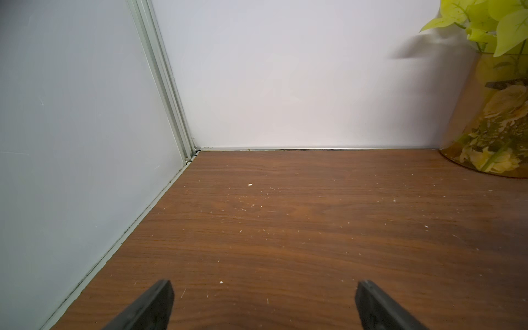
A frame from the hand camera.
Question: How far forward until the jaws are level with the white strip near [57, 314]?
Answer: The remaining forward travel before the fingers are even with the white strip near [57, 314] is 0.061 metres.

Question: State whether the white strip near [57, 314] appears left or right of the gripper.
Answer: With the gripper as reference, the white strip near [57, 314] sits to the left.

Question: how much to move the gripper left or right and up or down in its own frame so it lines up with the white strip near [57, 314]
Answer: To center the white strip near [57, 314] on the tool axis, the gripper moves 0.238 metres left and 0.135 metres down.

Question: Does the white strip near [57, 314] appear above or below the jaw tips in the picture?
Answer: The white strip near [57, 314] appears below the jaw tips in the picture.

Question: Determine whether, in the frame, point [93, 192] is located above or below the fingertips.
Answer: In the frame, point [93, 192] is above the fingertips.

